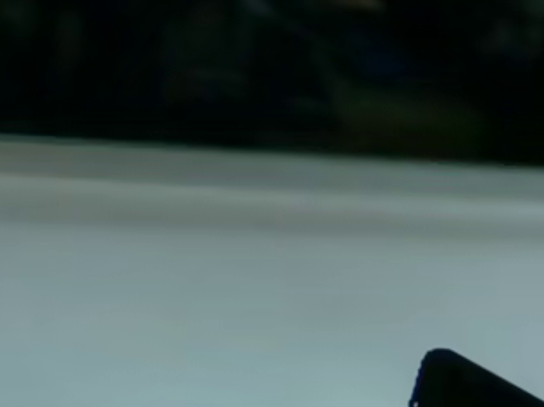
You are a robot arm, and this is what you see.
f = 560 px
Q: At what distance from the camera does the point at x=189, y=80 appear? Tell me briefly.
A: Estimated at 49.5cm.
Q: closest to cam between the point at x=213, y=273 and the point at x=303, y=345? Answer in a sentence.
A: The point at x=213, y=273 sits closer.
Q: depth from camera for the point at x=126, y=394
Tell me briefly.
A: 45.6cm from the camera.
